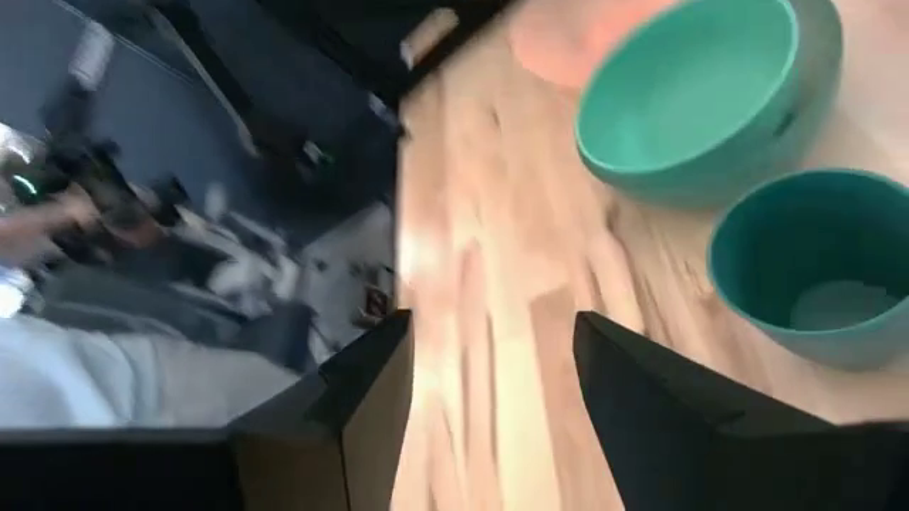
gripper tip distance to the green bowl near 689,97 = 334 mm.
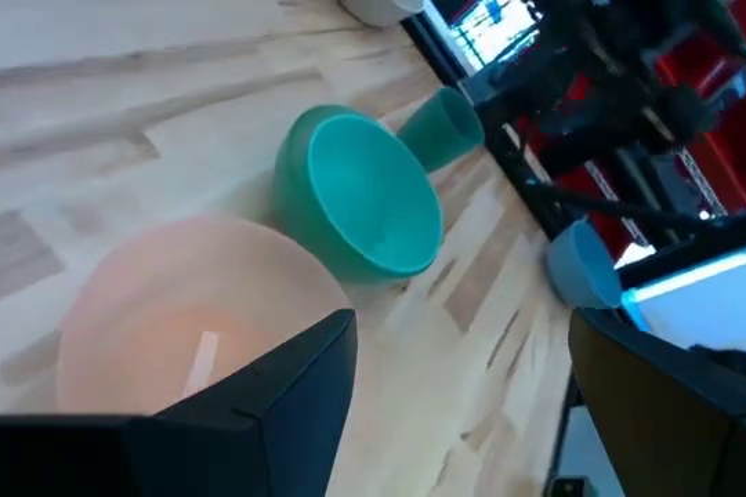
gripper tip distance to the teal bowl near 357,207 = 347 mm.
